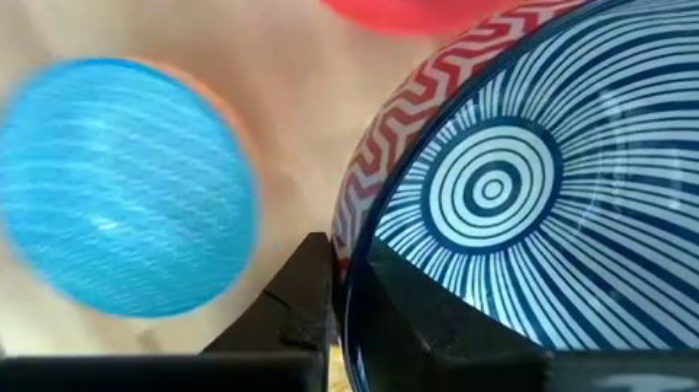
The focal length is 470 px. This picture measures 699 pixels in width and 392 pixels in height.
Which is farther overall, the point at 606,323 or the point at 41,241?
the point at 41,241

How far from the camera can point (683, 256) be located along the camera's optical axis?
0.135m

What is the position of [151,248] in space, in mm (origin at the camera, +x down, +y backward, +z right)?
(23, -198, -85)

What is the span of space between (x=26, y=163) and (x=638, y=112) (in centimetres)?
21.7

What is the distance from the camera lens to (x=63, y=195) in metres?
0.191

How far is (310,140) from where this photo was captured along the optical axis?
23.7 cm

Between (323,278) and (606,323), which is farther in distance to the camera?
(606,323)

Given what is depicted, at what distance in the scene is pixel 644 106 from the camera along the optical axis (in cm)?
12.8

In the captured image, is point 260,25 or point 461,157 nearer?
point 461,157

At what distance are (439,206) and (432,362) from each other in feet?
0.253

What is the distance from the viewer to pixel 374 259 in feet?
0.298

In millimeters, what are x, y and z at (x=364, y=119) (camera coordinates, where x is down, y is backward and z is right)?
(-37, -232, 7)

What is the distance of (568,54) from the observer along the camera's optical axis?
0.117 meters

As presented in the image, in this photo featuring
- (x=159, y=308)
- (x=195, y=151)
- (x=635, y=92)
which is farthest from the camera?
(x=159, y=308)

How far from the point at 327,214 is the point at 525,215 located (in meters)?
0.124

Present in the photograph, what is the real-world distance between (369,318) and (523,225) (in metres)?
0.075

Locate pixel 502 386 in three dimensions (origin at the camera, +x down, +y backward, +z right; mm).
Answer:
(18, -46, 14)

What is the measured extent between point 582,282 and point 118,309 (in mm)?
180

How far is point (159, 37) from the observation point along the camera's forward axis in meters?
0.221

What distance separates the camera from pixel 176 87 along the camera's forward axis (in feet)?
0.559

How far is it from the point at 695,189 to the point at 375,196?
97mm

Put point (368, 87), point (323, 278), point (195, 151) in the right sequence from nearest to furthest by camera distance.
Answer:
point (323, 278) → point (195, 151) → point (368, 87)

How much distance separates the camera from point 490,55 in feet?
0.294
